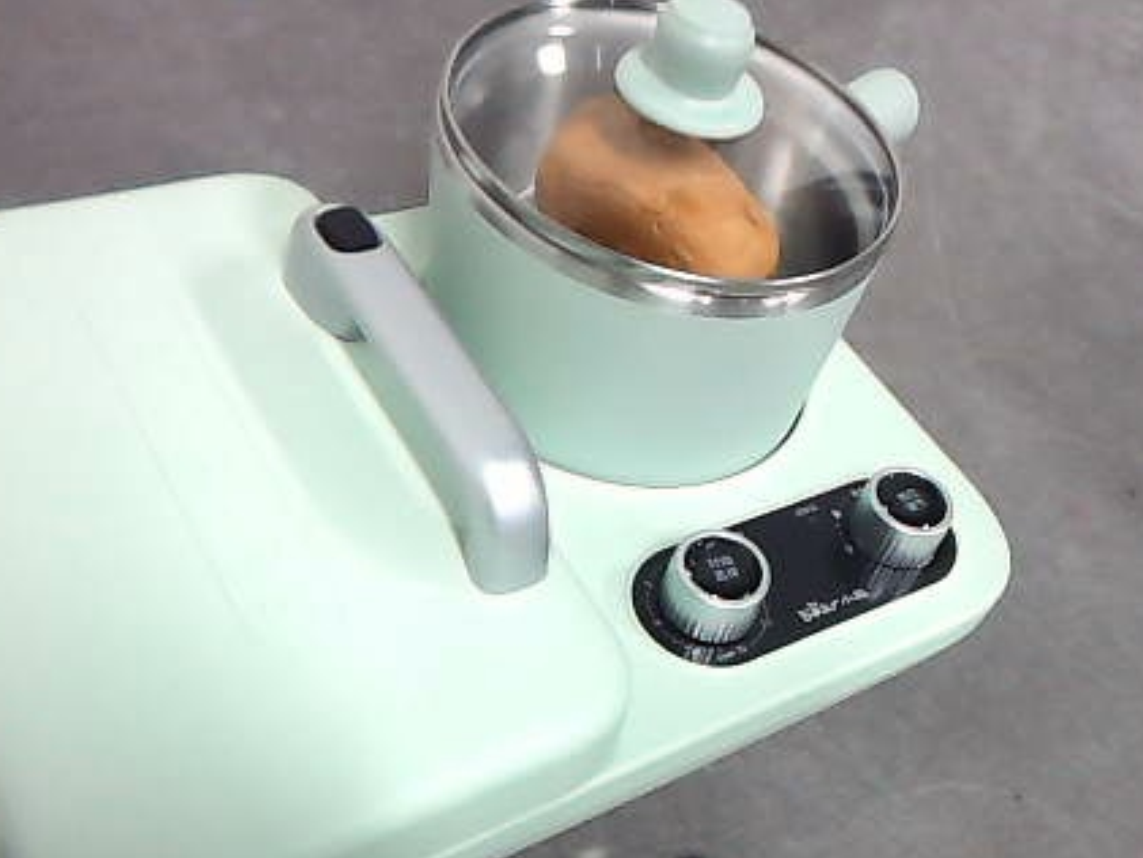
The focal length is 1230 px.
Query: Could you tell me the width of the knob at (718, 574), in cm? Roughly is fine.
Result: 3 centimetres
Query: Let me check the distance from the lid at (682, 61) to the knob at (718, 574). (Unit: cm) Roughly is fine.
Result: 16 centimetres
